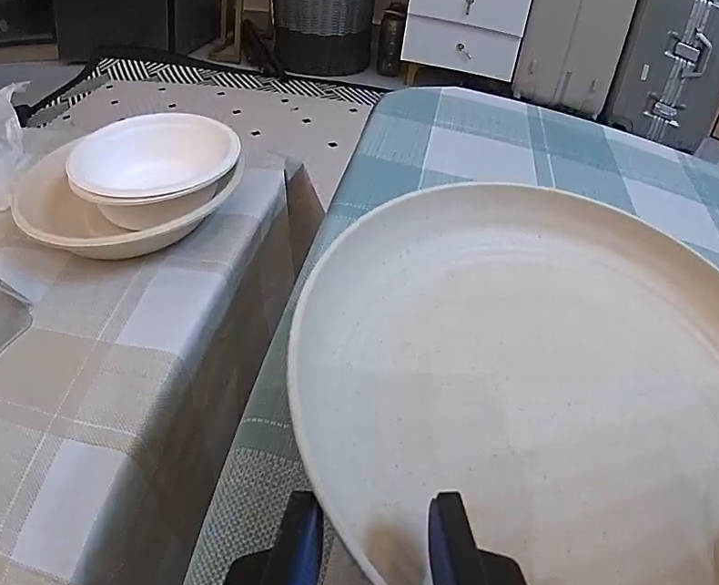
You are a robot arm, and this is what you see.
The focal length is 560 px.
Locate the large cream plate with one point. (554, 395)
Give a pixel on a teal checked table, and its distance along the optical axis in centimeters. (481, 158), 45.4 cm
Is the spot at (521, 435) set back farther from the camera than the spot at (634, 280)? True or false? false
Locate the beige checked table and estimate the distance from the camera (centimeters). (26, 431), 32.4 cm
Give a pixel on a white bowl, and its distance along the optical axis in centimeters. (154, 158), 50.7 cm
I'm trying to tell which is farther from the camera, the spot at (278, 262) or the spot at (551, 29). the spot at (551, 29)
